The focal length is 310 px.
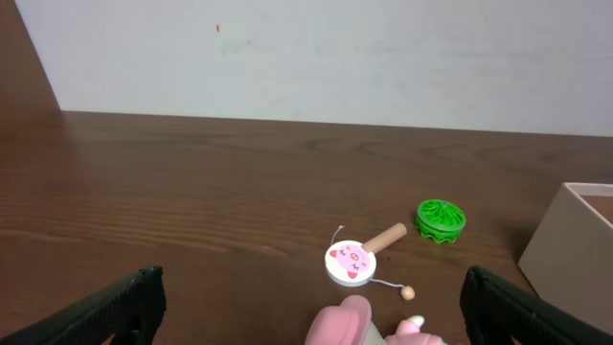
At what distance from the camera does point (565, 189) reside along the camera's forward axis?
0.258 m

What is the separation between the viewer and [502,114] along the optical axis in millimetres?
578

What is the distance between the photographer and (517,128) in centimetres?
59.1

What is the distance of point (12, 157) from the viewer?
47.3 cm

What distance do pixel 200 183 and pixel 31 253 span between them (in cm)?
18.8

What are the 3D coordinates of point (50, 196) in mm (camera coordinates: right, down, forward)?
(-330, 30, 391)

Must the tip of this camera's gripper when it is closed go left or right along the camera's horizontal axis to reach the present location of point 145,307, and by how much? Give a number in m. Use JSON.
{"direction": "left", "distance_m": 0.046}

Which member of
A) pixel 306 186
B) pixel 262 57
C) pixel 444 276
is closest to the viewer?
pixel 444 276

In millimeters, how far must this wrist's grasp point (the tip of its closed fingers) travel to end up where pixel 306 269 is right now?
219

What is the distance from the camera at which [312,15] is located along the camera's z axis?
1.675ft

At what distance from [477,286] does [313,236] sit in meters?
0.269

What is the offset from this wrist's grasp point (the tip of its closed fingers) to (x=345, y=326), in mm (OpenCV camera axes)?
(24, 66, 106)

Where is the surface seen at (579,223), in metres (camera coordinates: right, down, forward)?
(0.210, 0.039, 0.239)

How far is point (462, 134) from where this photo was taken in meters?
0.583

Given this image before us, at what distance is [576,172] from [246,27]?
1.907 feet

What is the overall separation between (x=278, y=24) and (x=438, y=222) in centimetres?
40.5

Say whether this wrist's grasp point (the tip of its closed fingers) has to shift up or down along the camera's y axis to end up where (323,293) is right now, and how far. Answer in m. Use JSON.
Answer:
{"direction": "down", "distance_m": 0.076}

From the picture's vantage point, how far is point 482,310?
80 millimetres

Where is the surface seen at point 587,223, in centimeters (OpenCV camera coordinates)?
(20.9, 3.8, 23.1)

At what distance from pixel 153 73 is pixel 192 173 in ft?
0.869

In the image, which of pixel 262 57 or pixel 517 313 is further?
pixel 262 57

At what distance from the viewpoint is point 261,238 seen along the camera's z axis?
1.117ft

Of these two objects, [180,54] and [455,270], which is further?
[180,54]

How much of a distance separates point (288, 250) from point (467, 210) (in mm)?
234

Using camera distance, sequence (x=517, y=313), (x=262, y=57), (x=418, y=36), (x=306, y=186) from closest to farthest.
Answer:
(x=517, y=313) < (x=306, y=186) < (x=418, y=36) < (x=262, y=57)

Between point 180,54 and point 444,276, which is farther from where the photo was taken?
point 180,54

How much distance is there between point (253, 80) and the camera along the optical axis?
57.7 centimetres
